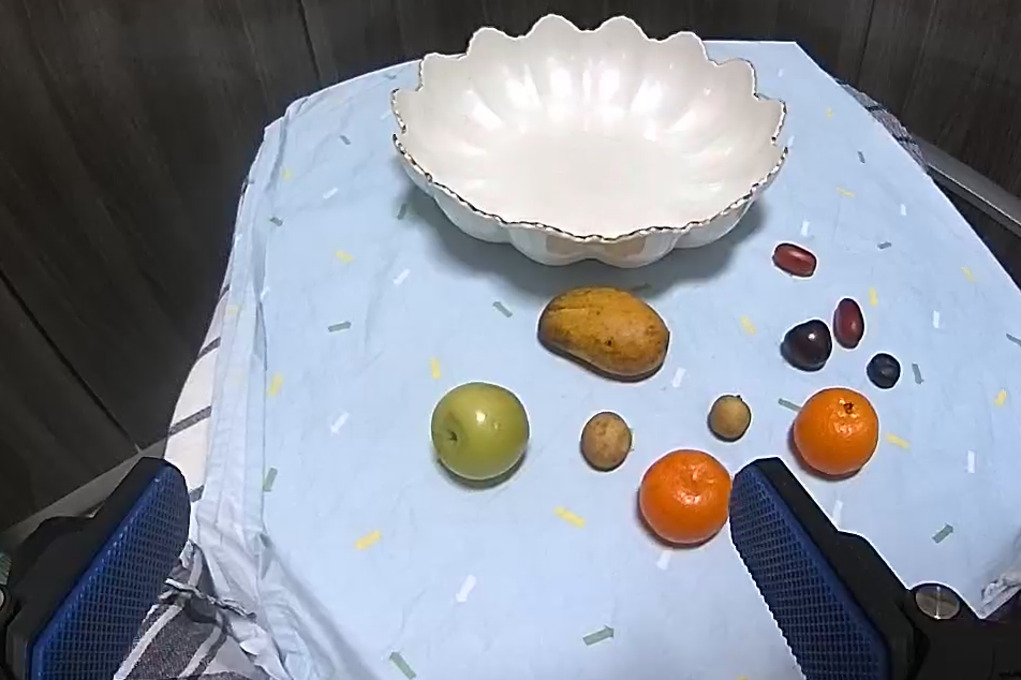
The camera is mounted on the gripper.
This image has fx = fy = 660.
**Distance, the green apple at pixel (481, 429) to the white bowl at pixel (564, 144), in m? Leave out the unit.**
0.285

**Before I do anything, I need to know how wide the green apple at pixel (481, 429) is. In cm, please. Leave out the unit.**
4.7

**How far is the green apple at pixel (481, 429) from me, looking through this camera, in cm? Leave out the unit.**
30.2

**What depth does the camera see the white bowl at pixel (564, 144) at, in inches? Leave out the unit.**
20.2

